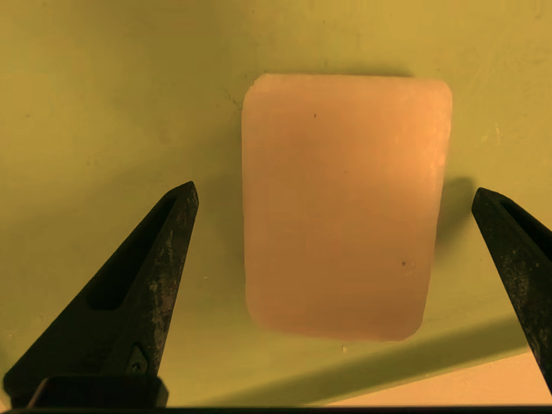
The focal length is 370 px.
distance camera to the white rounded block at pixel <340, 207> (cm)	11
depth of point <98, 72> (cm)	13
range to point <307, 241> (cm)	11
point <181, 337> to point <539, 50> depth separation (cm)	6
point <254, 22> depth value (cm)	12
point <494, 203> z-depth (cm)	10
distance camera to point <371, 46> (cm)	12
